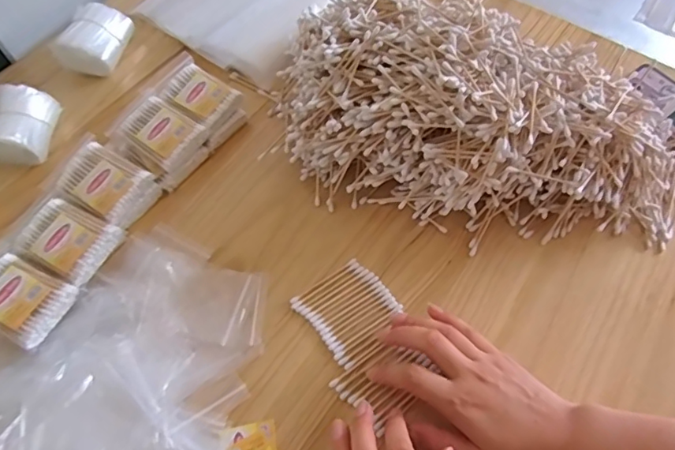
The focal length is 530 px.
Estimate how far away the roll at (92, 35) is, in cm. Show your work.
Edges: (107, 5), (73, 71)
Actual size: about 8.2 cm
Size in the image = sqrt((107 - 73)^2 + (71 - 5)^2) = 74 px
Distance from the camera = focal length * actual size / size in the image = 530 * 8.2 / 74 = 58.7 cm
